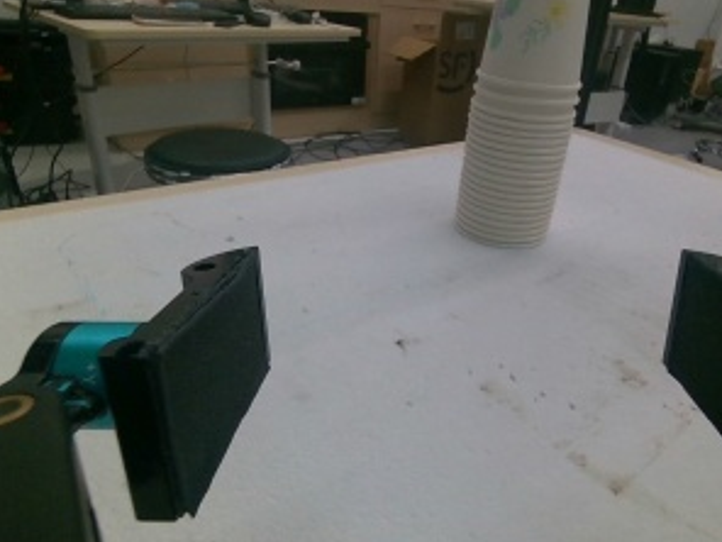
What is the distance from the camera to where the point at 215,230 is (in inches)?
14.82

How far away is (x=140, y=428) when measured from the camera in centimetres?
7.2

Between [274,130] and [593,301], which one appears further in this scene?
[274,130]

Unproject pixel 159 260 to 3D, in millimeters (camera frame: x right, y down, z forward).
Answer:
(-122, -7, 339)

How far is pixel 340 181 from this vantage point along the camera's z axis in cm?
47.6

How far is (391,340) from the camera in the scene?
273 mm

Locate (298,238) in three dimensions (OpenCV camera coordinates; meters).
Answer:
(-0.041, -0.023, 0.372)

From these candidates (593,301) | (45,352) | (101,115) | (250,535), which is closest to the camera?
(45,352)

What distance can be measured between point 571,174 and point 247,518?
474 mm

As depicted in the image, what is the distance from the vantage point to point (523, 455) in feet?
0.681

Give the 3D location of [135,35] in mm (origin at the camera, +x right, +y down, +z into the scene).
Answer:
(-501, -528, 1246)

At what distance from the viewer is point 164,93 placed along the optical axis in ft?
5.997

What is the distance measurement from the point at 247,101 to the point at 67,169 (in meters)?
0.746

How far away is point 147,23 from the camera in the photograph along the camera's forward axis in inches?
53.07

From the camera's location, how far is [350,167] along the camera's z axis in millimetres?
508

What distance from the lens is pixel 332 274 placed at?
1.086 ft

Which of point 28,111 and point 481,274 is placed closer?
point 481,274

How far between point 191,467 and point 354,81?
2906 millimetres

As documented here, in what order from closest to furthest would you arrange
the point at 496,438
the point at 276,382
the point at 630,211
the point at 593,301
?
the point at 496,438, the point at 276,382, the point at 593,301, the point at 630,211

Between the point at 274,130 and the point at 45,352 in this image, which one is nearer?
the point at 45,352

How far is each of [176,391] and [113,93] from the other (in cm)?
189.7

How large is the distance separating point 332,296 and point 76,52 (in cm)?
159.5

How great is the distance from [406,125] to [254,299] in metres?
2.819
